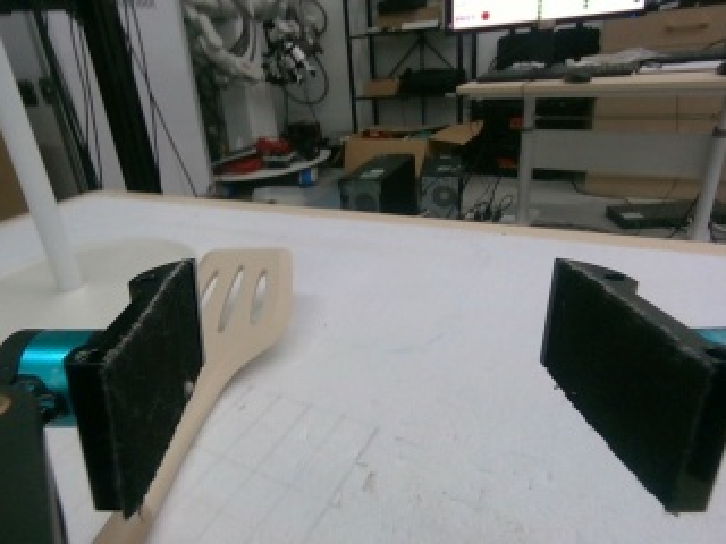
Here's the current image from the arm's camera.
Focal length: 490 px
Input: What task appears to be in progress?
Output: The gripper may be preparing to pick up a utensil from the table, although the photograph alone does not confirm this.
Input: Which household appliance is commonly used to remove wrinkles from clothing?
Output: An iron
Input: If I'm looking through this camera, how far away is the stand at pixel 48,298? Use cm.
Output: Approximately 36.9 cm.
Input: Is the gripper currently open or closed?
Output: The gripper is open.
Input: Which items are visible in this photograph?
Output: Slotted spatula, gripper jaws, white table, cardboard box, shelves, monitor
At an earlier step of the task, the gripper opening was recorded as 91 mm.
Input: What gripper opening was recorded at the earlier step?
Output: The recorded gripper opening was 91 mm.
